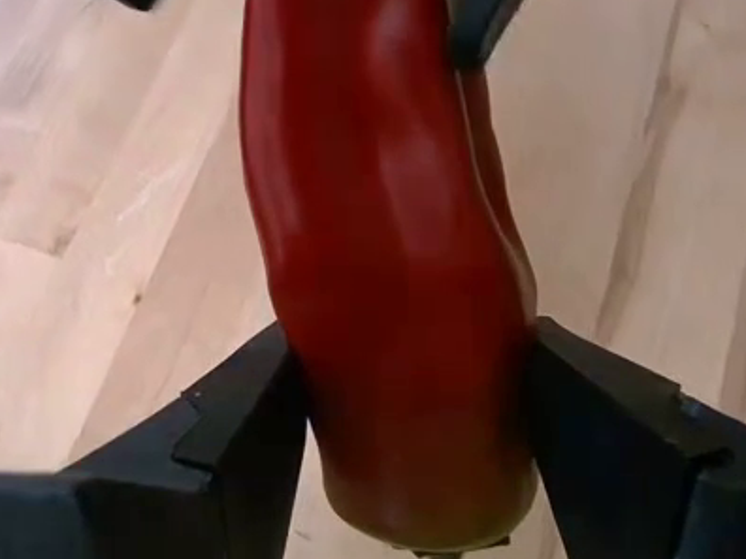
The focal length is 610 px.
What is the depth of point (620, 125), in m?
0.264
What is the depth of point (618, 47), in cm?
27.8
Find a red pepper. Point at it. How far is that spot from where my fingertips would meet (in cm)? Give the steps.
Where the fingertips would meet: at (410, 355), depth ≈ 11.0 cm
Red pepper: at (396, 262), depth ≈ 8.4 cm
Forward = object depth - fingertip depth = 8.4 - 11.0 = -2.6 cm
Right of the fingertips ≈ -0.4 cm
Down from the fingertips ≈ -1.7 cm
Total distance = √(forward² + right² + down²) = √((-2.6)² + (-0.4)² + (-1.7)²) = 3.1 cm
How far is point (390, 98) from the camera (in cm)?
7.9
